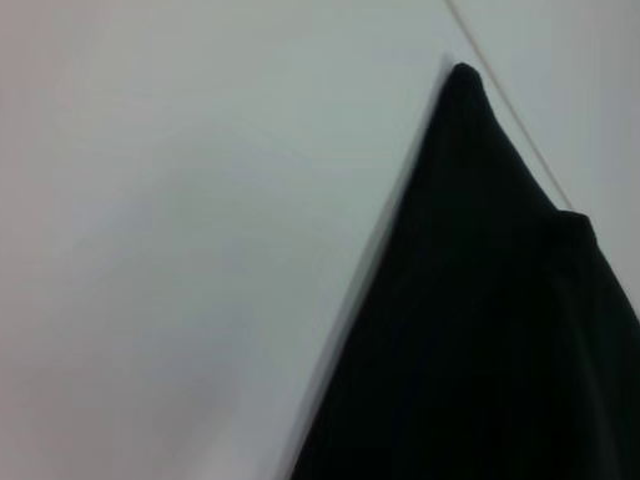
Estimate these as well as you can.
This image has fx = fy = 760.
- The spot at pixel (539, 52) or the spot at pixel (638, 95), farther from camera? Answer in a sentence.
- The spot at pixel (638, 95) is further away.
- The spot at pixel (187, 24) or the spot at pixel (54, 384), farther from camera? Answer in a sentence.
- The spot at pixel (187, 24) is further away.
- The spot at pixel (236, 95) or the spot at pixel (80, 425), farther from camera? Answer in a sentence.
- The spot at pixel (236, 95) is further away.
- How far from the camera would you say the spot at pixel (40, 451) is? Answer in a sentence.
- It's roughly 0.141m from the lens.
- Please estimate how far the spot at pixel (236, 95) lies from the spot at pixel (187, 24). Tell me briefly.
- Around 0.022m.
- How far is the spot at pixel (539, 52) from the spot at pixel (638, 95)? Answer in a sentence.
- I'd say 0.149m.
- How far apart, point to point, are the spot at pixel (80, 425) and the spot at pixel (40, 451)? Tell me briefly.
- Looks like 0.010m.
